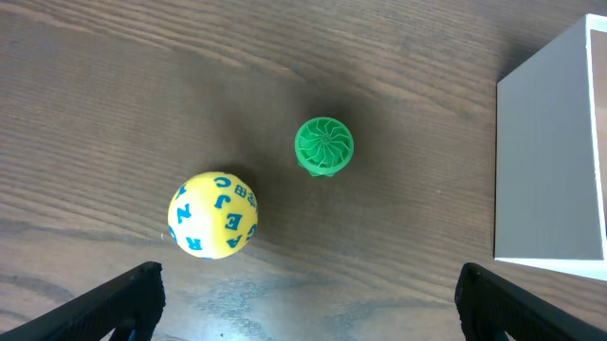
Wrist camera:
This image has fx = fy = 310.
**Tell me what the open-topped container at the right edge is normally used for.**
Holding or storing things

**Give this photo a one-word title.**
Tabletop

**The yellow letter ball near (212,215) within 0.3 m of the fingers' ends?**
yes

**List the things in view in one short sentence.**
A yellow and white ball with blue letters, a small round green object with swirled ridges, a pale box and dark gripper fingers are seen over a wood-grain surface.

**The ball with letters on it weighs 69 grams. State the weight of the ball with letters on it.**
69 grams

